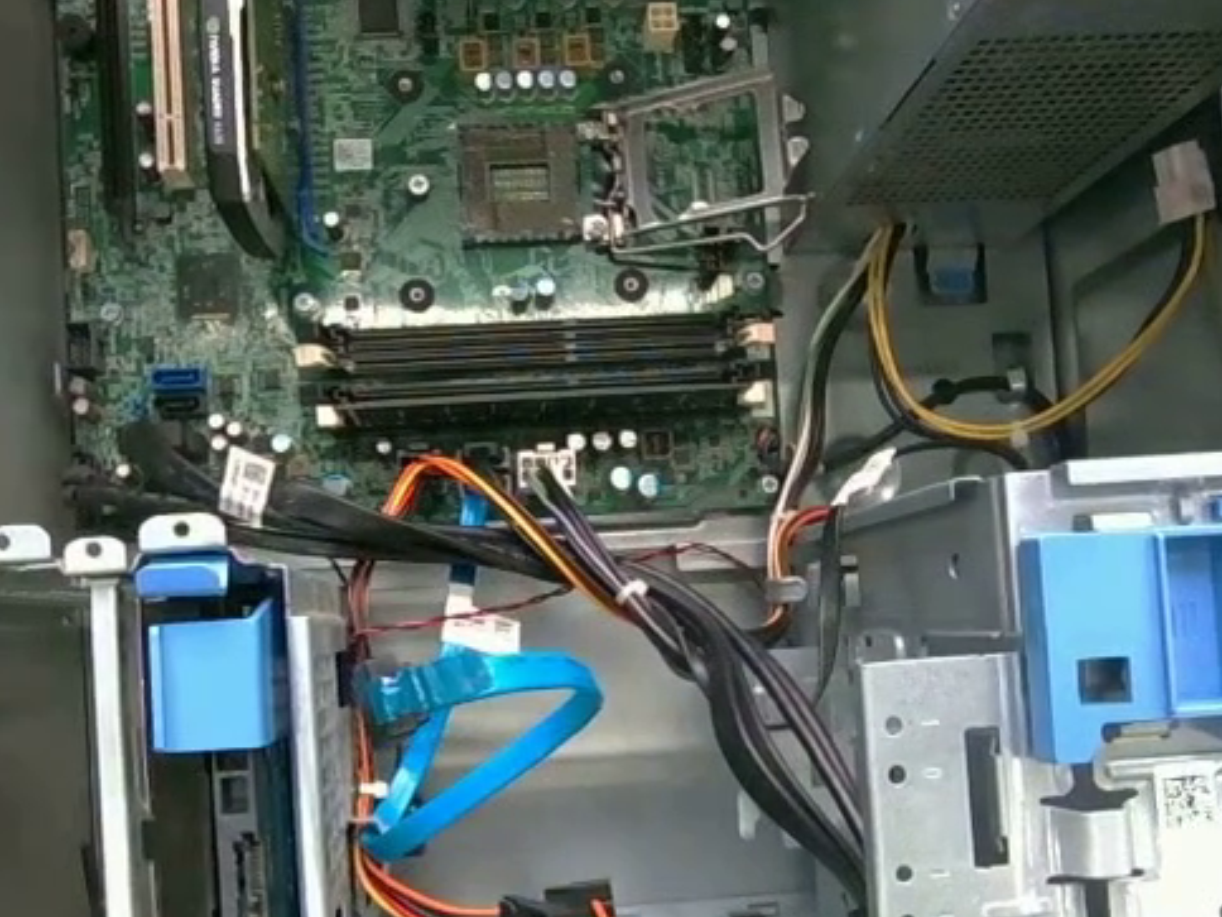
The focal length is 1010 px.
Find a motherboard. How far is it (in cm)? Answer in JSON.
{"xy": [392, 221], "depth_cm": 34.8}
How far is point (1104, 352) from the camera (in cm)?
33.7
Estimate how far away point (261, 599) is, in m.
0.214
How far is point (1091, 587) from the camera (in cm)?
19.7
